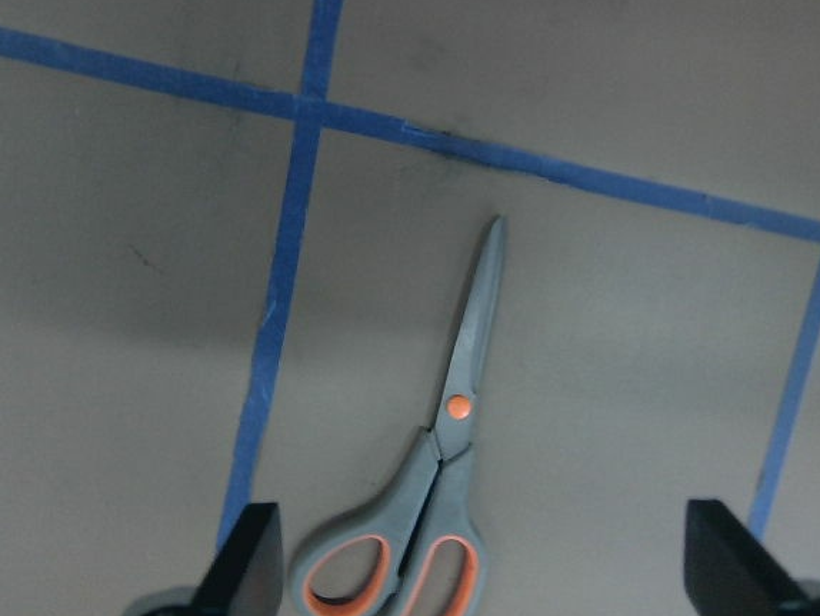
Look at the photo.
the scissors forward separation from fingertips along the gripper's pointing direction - 0.12 m
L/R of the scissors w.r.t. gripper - left
